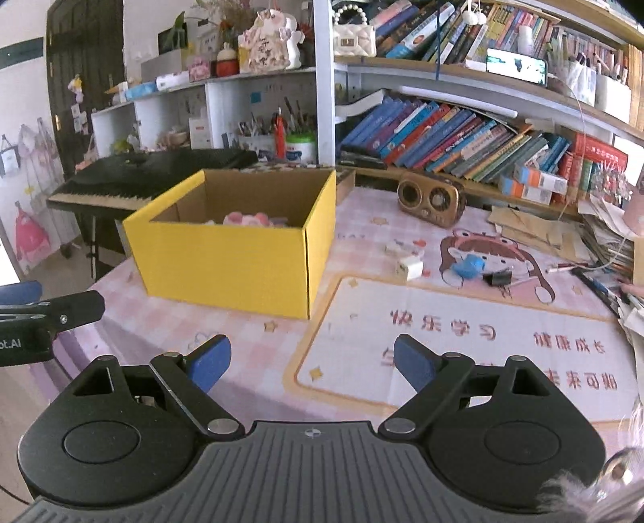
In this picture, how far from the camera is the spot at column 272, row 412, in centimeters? 25.3 centimeters or so.
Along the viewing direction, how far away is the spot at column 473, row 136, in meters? It's roughly 0.620 meters from the lens.
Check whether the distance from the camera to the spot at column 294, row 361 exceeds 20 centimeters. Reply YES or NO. YES
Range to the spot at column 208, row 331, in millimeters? It's roughly 331 millimeters from the lens.
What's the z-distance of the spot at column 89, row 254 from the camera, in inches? The spot at column 89, row 254 sits about 44.3 inches away.
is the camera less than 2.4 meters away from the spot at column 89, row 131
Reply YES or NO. YES
